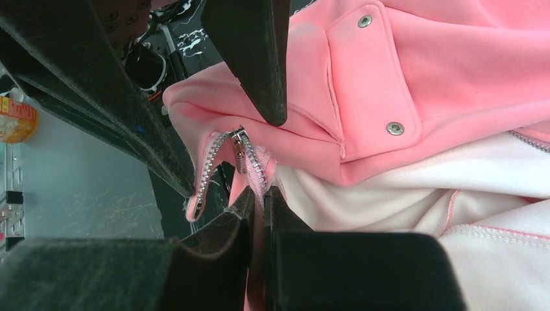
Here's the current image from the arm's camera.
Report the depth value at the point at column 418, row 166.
22.6 centimeters

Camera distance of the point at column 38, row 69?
9.9 centimeters

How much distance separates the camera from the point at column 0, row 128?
61.2 centimeters

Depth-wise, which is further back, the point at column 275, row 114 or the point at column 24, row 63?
The point at column 275, row 114

